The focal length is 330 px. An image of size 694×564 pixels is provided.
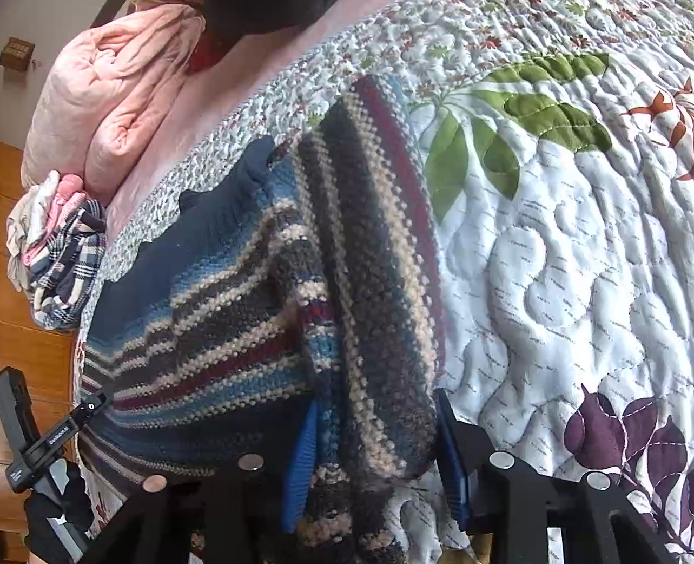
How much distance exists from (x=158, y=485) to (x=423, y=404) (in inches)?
3.11

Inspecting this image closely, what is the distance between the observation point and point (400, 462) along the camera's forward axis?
0.282 feet

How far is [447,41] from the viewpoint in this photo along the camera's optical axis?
6.44 inches

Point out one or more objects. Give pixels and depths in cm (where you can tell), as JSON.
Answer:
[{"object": "pink blanket", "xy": [109, 101]}, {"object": "folded-in sleeve", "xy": [375, 247], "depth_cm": 11.4}]

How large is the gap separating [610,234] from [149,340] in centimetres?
27.5

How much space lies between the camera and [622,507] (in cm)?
4.2

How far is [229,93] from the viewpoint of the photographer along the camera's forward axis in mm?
398

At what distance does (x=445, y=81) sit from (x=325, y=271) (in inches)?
5.04

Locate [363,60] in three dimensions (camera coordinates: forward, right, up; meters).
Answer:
(0.210, 0.008, 0.168)

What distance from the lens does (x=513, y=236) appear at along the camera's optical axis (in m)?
0.113

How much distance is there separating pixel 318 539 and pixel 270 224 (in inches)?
5.33

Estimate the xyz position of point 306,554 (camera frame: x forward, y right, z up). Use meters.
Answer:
(0.098, -0.019, -0.106)

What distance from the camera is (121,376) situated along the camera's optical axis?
0.241 meters

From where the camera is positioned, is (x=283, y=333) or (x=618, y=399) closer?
(x=618, y=399)

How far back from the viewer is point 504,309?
0.355 feet

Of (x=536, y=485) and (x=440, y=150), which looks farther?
(x=440, y=150)

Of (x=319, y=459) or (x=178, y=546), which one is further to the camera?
(x=319, y=459)

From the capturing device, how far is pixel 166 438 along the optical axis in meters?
0.178
